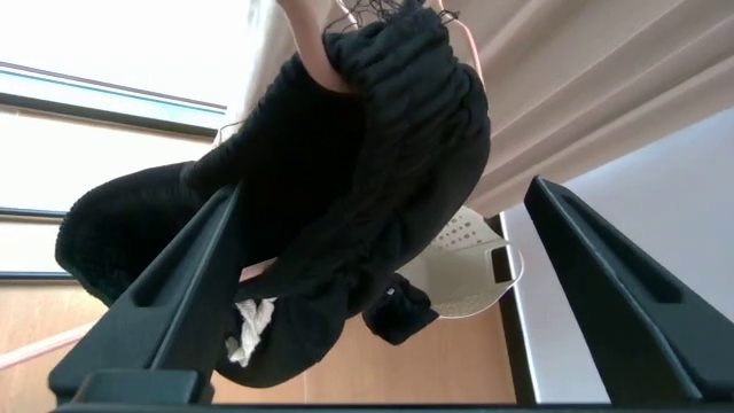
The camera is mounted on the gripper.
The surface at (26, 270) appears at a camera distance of 91 centimeters.
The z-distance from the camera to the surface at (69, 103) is 107 centimeters.
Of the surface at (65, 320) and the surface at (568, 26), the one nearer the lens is the surface at (568, 26).
